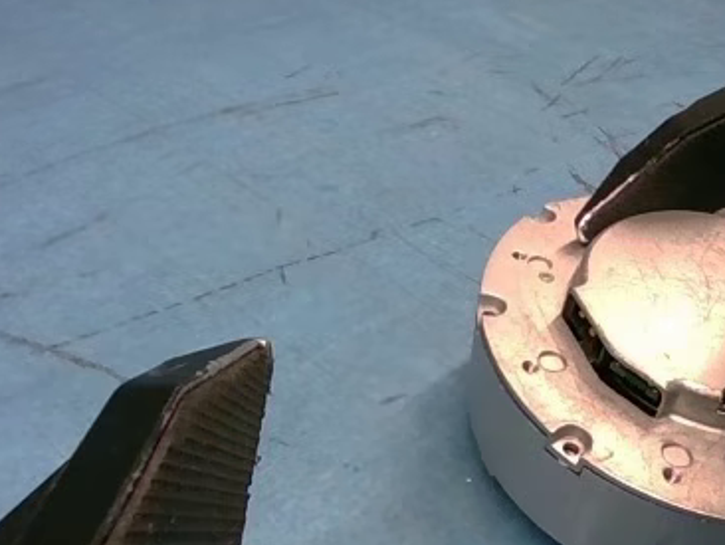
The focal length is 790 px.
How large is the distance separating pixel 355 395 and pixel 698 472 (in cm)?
7.9

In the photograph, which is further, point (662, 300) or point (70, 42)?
point (70, 42)

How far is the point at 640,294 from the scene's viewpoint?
5.69 inches

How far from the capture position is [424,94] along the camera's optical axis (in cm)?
30.2

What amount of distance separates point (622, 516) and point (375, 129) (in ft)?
0.59

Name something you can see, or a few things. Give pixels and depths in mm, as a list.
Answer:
- housing (664, 419): 132 mm

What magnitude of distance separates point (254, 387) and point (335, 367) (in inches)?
3.39

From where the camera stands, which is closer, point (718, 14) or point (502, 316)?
point (502, 316)

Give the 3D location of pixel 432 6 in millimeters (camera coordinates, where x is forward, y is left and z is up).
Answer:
(383, -35, 129)

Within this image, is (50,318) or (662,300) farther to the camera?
(50,318)

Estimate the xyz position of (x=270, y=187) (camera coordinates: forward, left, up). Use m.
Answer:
(0.245, 0.027, 0.026)

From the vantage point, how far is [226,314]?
0.20 metres

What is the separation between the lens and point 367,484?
0.516 feet

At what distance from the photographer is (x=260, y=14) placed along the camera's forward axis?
35.8 cm

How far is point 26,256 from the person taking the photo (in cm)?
21.4

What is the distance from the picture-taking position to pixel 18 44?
32.2 centimetres

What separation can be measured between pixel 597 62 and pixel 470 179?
0.423ft

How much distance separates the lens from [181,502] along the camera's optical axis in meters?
0.08
